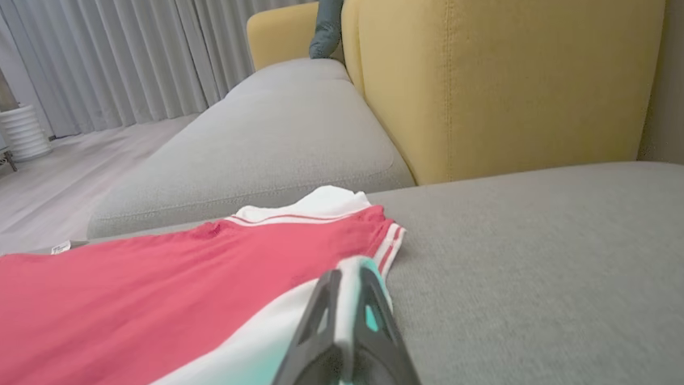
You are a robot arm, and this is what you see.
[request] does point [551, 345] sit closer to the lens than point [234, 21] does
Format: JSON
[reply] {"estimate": true}
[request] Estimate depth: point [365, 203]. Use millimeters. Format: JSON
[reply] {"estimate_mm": 385}
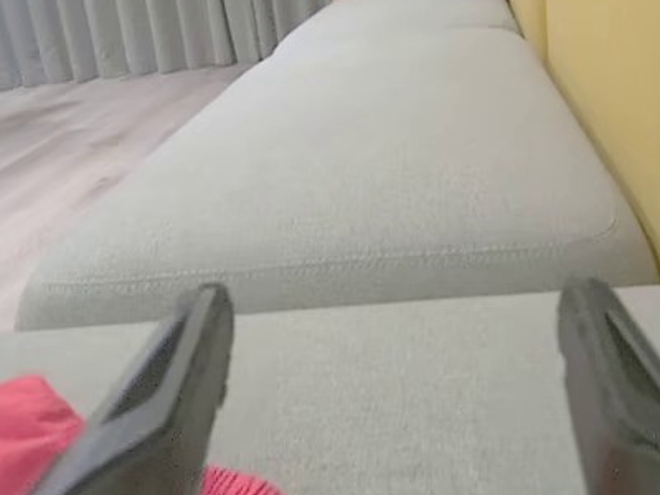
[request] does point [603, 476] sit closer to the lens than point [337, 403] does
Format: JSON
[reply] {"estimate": true}
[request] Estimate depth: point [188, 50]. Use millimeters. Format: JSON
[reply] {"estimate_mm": 3982}
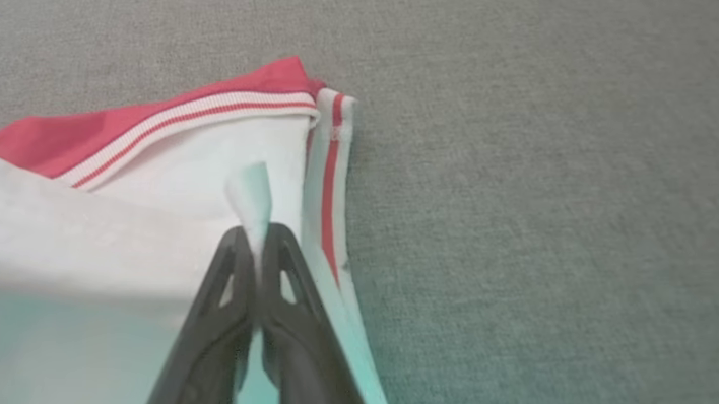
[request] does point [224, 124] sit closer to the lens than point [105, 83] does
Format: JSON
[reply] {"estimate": true}
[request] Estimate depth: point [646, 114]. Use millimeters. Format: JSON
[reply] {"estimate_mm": 206}
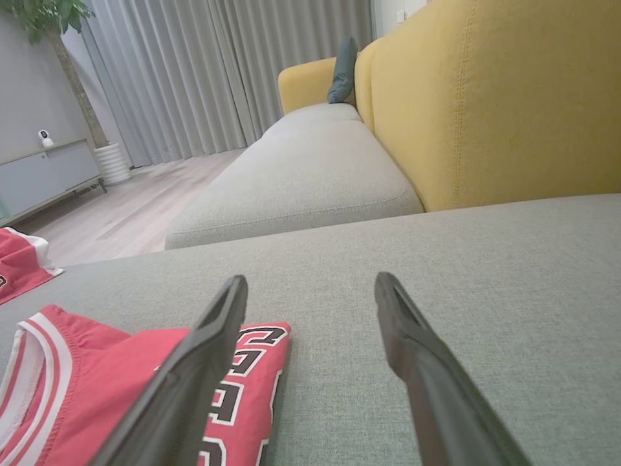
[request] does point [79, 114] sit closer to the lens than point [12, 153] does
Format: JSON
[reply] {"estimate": false}
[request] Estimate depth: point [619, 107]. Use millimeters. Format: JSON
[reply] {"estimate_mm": 465}
